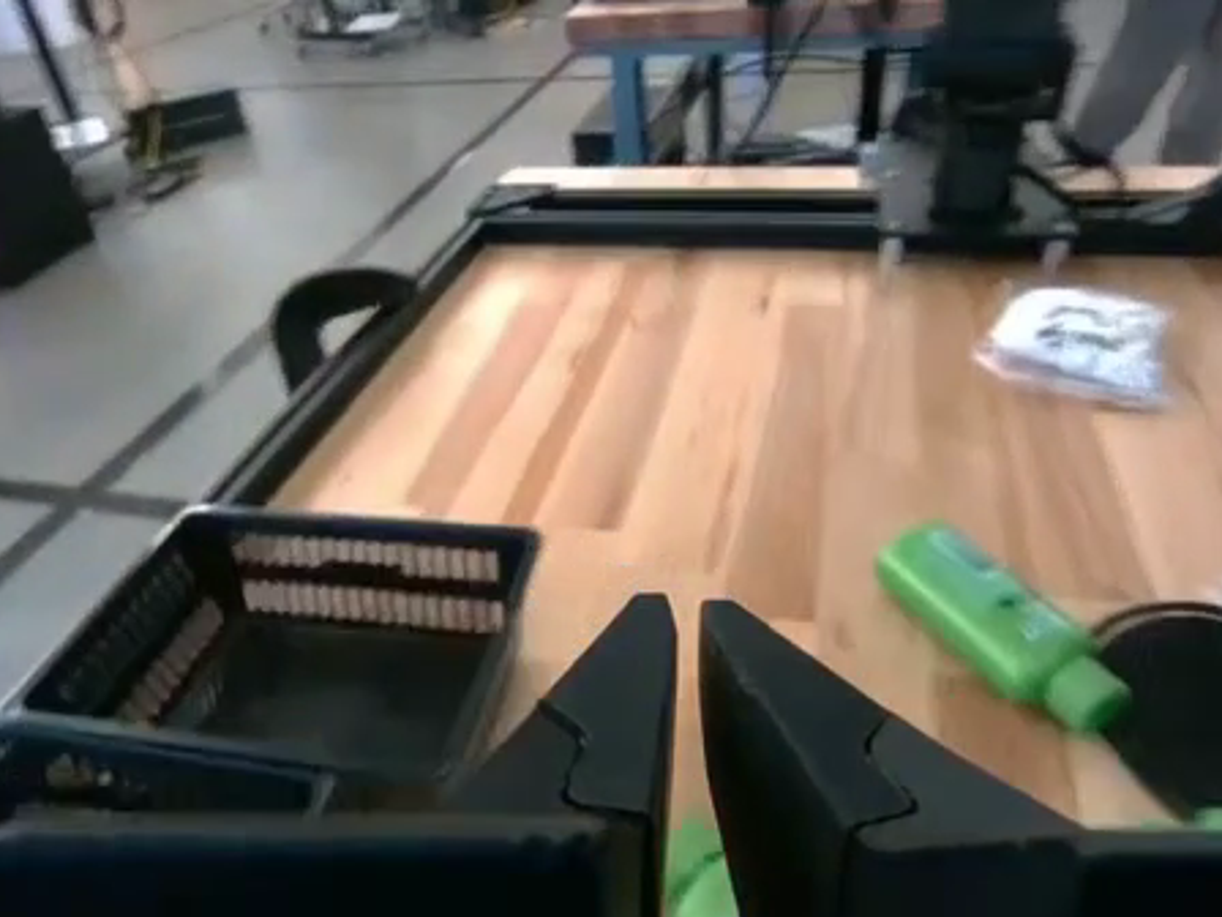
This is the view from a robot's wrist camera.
object width the green bottle at (1016, 639) (cm) ... 4
the black basket at (301, 631) range from camera (cm) ... 38
length estimate for the green bottle at (1016, 639) (cm) ... 10
the white packet at (1076, 339) distance to camera (cm) ... 48
the black basket at (301, 631) / the green bottle at (1016, 639) distance (cm) ... 28
